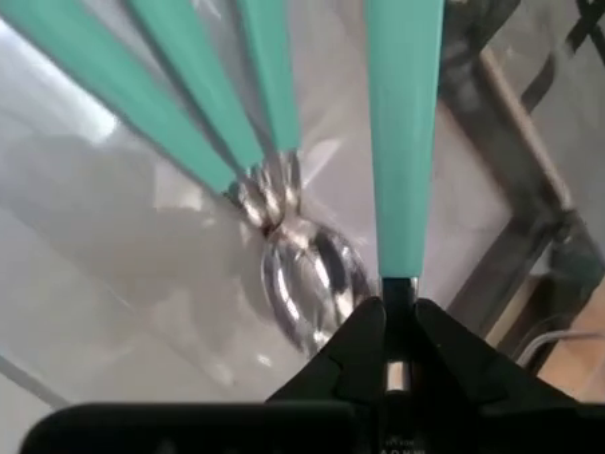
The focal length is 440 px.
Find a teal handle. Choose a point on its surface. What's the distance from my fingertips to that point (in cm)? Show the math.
Where the fingertips would meet: at (397, 317), depth: about 10.9 cm
Teal handle: at (59, 26), depth: about 13.6 cm
Ahead = object depth - fingertip depth = 13.6 - 10.9 = 2.7 cm
Right of the fingertips: about -10.4 cm
Down from the fingertips: about -8.7 cm
Total distance = sqrt(ahead^2 + right^2 + down^2) = sqrt(2.7^2 + (-10.4)^2 + (-8.7)^2) = 13.8 cm
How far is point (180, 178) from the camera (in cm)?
16.5
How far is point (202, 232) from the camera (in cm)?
17.2
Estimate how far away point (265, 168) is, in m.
0.18
